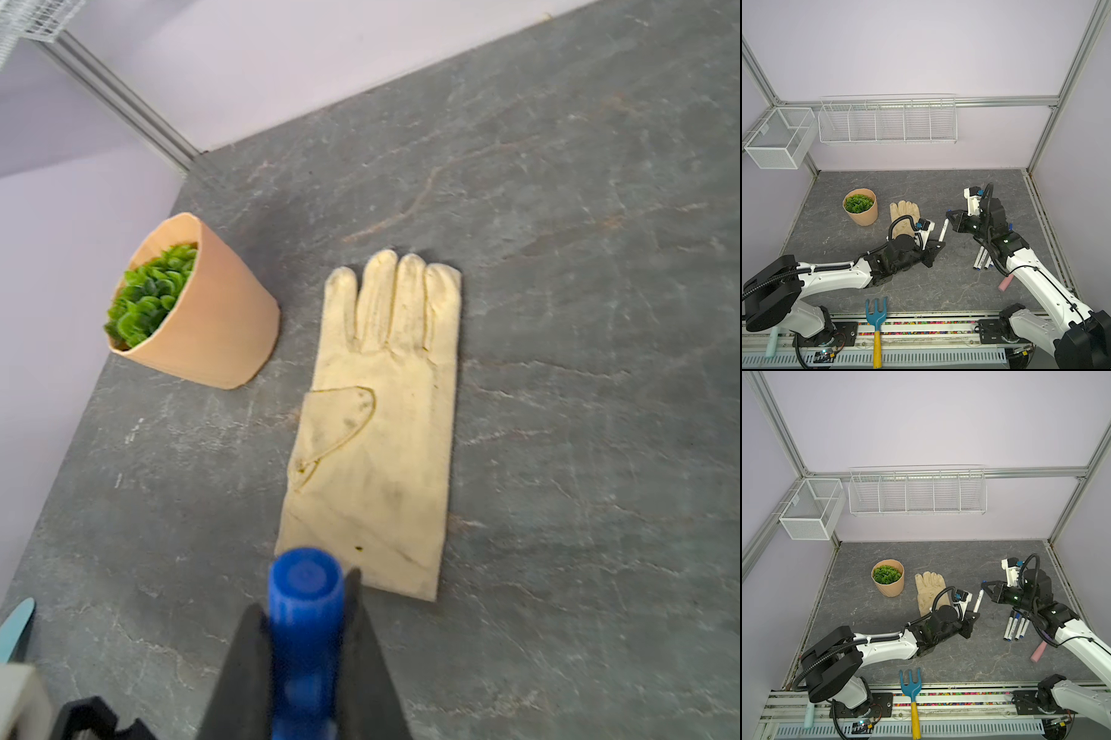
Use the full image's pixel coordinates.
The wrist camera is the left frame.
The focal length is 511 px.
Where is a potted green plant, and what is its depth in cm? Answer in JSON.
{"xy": [199, 307], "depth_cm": 42.5}
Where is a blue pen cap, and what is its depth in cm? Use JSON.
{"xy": [302, 636], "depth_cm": 7.9}
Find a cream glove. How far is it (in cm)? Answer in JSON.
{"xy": [382, 425], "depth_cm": 37.9}
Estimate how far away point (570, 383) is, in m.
0.309
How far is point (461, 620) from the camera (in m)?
0.295
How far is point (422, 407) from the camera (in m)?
0.361
